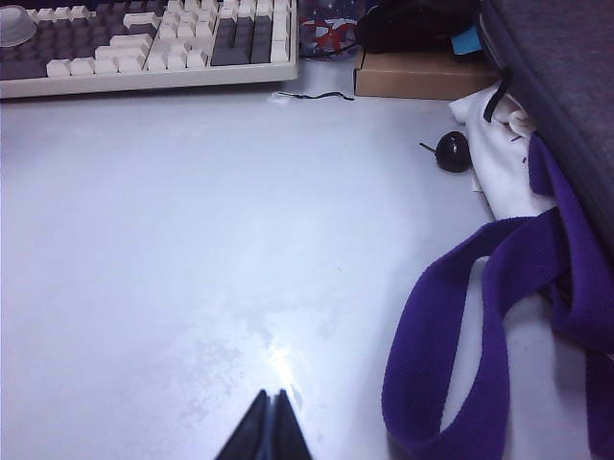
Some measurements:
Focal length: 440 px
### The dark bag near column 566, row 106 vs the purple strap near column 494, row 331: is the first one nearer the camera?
nope

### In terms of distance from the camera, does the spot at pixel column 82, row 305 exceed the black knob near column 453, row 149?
nope

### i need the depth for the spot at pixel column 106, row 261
291 millimetres

